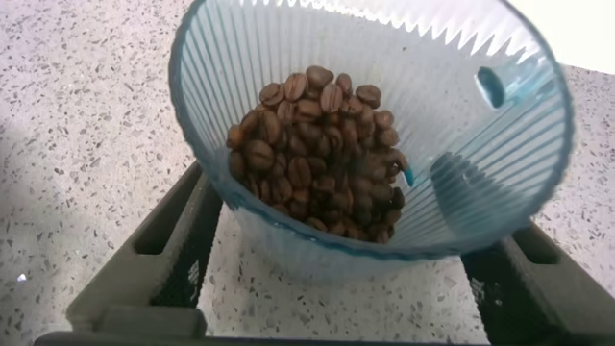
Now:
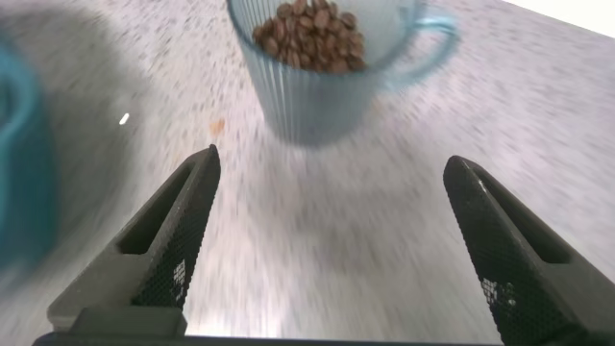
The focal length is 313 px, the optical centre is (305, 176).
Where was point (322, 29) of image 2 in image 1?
[331, 118]
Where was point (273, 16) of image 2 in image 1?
[254, 107]
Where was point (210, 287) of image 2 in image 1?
out of view
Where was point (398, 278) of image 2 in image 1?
out of view
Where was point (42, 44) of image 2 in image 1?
out of view
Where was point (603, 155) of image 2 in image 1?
out of view
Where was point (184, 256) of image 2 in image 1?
on the gripper
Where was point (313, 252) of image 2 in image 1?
out of view
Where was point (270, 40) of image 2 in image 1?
[254, 146]
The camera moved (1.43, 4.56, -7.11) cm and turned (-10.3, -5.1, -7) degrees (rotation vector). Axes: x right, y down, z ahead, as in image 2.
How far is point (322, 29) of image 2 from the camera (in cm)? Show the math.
Match in image 1: (331, 118)
Lens distortion: small
Corrected for the turn = (331, 118) rotated by (10.3, 5.1, 7) degrees = (372, 62)
Shift in x = 372 - 322 = 50 px
Pixels from centre = 372 - 305 = 67 px
Depth = (focal length · move right - pixels from centre · move ahead) / shift = (313 · 1.43 - 67 · (-7.11)) / 50 = (447.59 - (-476.37)) / 50 = 923.96 / 50 = 18.5 cm
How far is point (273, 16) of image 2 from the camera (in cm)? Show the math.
Match in image 1: (254, 107)
Lens distortion: small
Corrected for the turn = (254, 107) rotated by (10.3, 5.1, 7) degrees = (293, 42)
Shift in y = 42 - 16 = 26 px
Pixels from centre = 42 - 176 = -134 px
Depth = (focal length · move down - pixels from centre · move ahead) / shift = (313 · 4.56 - (-134) · (-7.11)) / 26 = (1427.28 - 952.74) / 26 = 474.54 / 26 = 18.3 cm
